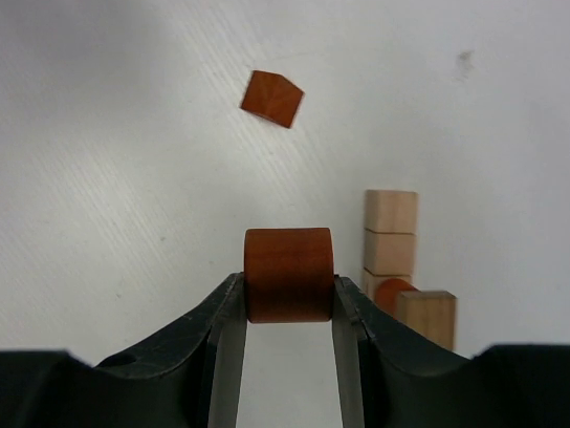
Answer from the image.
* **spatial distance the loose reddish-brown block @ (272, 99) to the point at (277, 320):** 18.0 cm
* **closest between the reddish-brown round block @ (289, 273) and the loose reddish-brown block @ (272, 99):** the reddish-brown round block
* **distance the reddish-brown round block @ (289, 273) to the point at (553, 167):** 29.3 cm
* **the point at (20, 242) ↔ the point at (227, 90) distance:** 18.5 cm
